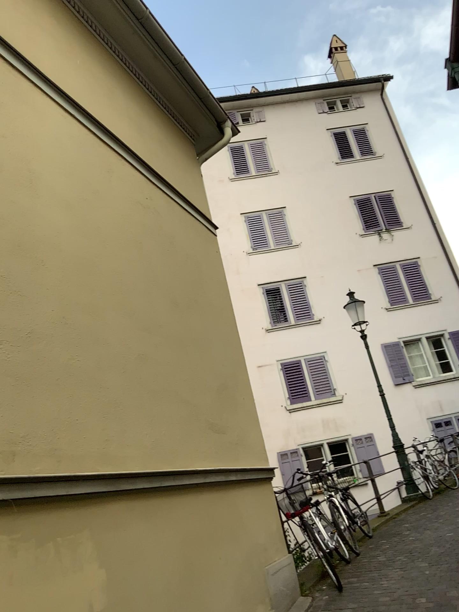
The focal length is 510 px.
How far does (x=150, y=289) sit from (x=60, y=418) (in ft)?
5.52

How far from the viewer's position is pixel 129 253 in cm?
416

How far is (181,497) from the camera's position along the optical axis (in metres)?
3.63

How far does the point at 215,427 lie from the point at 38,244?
2279 millimetres

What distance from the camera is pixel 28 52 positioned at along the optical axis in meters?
3.80

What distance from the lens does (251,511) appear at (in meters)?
4.61

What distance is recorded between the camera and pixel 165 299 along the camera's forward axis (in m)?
4.47

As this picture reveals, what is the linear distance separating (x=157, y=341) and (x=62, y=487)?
1.65 meters

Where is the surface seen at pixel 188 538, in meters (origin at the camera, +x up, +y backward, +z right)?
(-1.61, -3.53, -0.29)

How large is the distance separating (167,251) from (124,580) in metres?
2.92

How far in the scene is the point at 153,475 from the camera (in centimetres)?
332

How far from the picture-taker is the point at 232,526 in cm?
417

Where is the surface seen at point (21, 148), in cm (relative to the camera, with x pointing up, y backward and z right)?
(102, -334, -137)

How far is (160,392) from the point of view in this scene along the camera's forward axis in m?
3.87

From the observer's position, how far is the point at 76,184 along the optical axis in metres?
3.79

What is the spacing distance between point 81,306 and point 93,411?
701 millimetres

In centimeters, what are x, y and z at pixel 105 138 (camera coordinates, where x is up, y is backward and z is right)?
(146, -449, -110)

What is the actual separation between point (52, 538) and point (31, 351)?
957 mm
